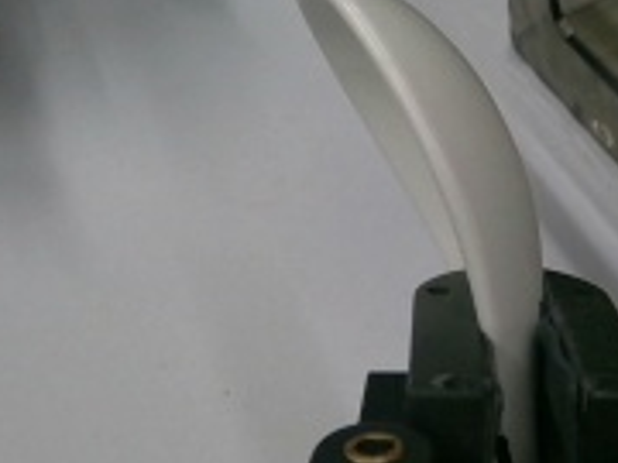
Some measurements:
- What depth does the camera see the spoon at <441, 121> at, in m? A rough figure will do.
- About 0.09 m
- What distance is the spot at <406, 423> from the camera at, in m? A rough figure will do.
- About 0.07 m
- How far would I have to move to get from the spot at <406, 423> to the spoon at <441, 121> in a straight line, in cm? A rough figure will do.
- About 4 cm
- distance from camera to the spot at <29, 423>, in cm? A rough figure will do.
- About 22 cm
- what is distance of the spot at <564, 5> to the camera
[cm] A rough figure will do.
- About 20 cm
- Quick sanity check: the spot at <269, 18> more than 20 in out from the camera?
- No
